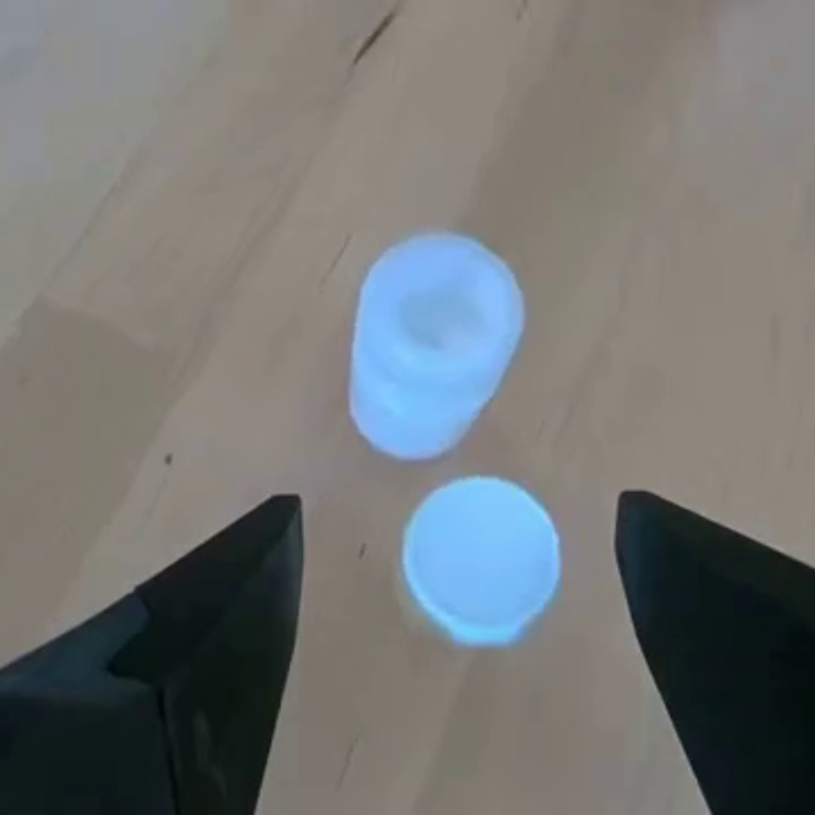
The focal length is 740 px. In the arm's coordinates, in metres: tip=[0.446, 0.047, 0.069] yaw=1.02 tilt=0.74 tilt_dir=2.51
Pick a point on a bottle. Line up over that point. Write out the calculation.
Bottle: at (481, 558)
Spot straight below the gripper: (464, 539)
Offset right in the image: about 0.003 m
Offset up in the image: about -0.003 m
Image right, in the arm's axes = (cos(yaw), sin(yaw)) = (cos(1.02), sin(1.02)) = (0.523, 0.852)
Image up, in the arm's axes = (-sin(yaw), cos(yaw)) = (-0.852, 0.523)
Move = offset right * image right + offset up * image up = 0.003 * (0.523, 0.852) + (-0.003) * (-0.852, 0.523) = (0.004, 0.001) m
New position = tip + move = (0.446, 0.047) + (0.004, 0.001) = (0.450, 0.048) m
Distance to move = sqrt(0.004^2 + 0.001^2) = 0.004 m
Already lined up (within 0.02 m)? 0.004 < 0.02, so yes
